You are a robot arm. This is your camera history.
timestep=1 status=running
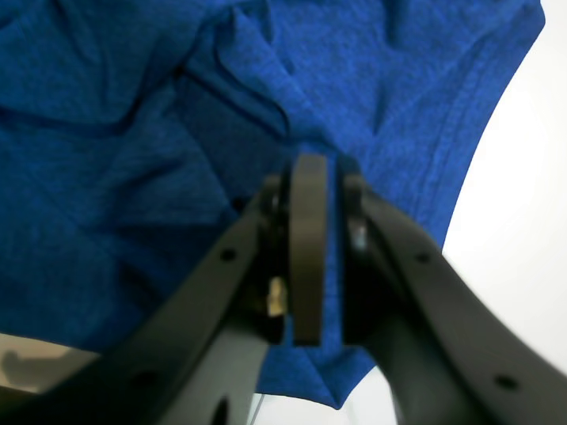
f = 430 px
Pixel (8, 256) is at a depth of 19.2 cm.
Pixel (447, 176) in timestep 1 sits 20.7 cm from the camera.
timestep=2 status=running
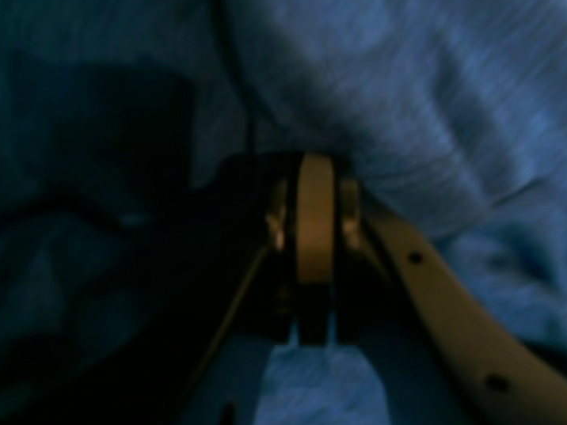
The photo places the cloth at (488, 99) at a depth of 11.6 cm.
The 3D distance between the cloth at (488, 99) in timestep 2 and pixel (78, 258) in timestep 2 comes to 12.4 cm.
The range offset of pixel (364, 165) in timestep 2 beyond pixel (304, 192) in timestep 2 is 2.0 cm.
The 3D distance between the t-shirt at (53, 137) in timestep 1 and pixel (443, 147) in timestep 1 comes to 17.1 cm.
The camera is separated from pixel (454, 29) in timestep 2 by 11.3 cm.
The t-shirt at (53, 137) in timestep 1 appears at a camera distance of 18.6 cm.
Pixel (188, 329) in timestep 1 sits 6.8 cm from the camera.
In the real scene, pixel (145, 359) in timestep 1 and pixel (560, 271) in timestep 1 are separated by 24.0 cm, point to point.
